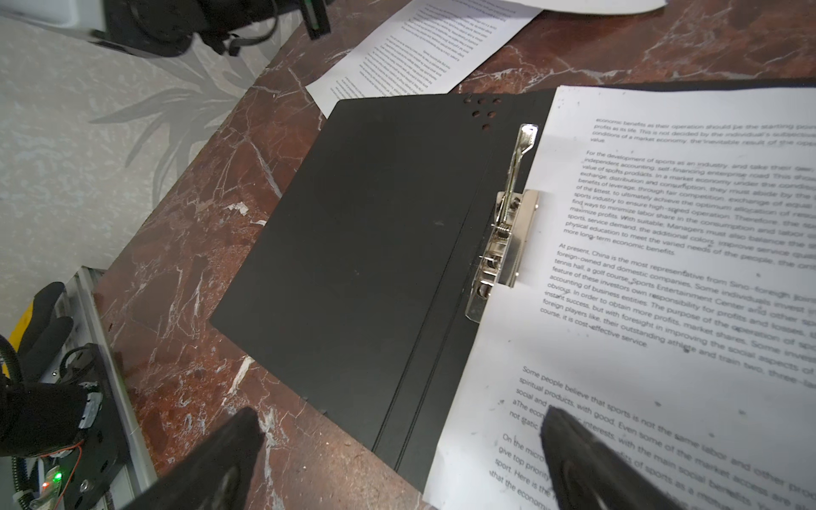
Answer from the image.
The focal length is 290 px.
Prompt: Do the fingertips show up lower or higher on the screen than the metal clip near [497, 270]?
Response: In the frame, the fingertips appear lower than the metal clip near [497, 270].

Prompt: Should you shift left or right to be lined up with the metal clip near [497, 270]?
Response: Right, judging by the image.

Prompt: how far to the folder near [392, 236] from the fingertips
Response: I'd put it at 0.181 meters.

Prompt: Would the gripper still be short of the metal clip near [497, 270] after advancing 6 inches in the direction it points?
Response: No

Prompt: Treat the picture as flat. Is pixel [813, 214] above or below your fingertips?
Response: Pixel [813, 214] appears above the fingertips in the picture.

